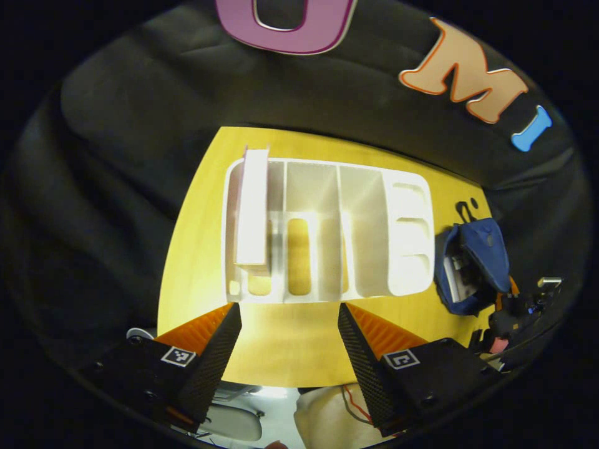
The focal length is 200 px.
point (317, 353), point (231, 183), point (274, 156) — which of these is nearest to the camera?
point (231, 183)

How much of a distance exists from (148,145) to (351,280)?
652mm

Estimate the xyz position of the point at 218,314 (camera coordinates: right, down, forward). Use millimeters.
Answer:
(-58, 73, 122)

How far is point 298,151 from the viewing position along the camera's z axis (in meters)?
0.547

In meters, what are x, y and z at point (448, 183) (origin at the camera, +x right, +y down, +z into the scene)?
(0.578, -0.185, 0.605)

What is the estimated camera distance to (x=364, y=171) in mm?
314

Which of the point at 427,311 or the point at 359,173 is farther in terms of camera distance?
the point at 427,311

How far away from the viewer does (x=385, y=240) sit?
12.18 inches

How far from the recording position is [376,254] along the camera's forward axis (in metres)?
0.336

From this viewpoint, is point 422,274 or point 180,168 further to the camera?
point 180,168

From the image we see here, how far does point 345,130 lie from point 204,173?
40.9 centimetres

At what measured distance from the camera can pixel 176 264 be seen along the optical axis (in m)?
0.389

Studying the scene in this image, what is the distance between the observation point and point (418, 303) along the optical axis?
430 millimetres

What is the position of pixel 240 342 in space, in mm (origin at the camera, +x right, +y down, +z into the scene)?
(-124, 284, 341)

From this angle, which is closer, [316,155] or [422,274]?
[422,274]

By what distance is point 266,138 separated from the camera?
0.548m

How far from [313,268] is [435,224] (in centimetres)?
42.6

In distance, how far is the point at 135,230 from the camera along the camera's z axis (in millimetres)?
502

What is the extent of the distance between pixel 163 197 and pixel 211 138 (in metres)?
0.288

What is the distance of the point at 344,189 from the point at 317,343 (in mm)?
373

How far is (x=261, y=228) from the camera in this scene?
0.203m

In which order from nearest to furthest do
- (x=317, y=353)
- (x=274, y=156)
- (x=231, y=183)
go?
(x=231, y=183), (x=317, y=353), (x=274, y=156)

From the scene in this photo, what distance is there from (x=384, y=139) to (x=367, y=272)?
423 millimetres
